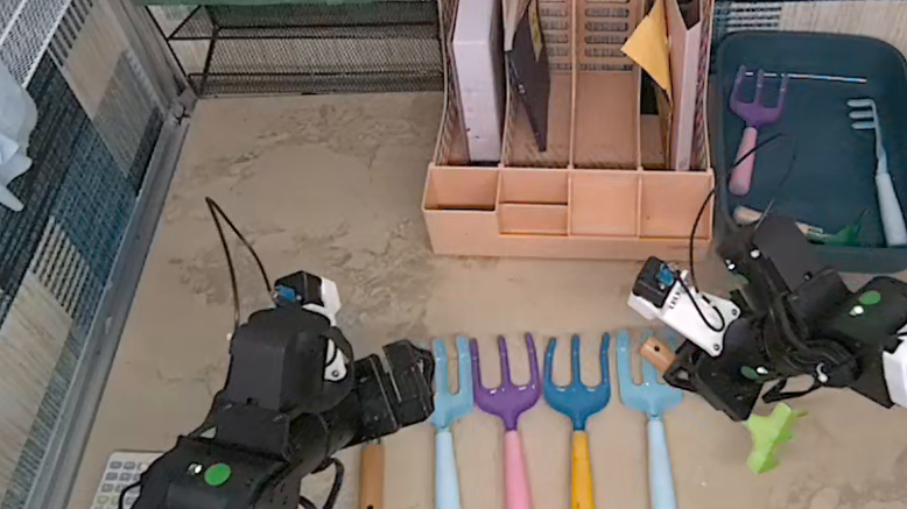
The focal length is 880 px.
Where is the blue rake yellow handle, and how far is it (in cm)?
(578, 402), 93.6 cm
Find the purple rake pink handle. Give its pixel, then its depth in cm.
(512, 402), 93.3 cm
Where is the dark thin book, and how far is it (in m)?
(528, 50), 1.130 m
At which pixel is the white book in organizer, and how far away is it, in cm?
(478, 39), 98.6 cm
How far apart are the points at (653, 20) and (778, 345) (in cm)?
36.5
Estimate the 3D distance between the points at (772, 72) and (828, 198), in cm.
22.3
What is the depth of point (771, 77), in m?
1.232
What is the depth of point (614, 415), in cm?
93.3
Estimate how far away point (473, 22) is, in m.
1.005
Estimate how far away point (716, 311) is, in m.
0.751
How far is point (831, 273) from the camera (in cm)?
67.7
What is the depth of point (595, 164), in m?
1.137
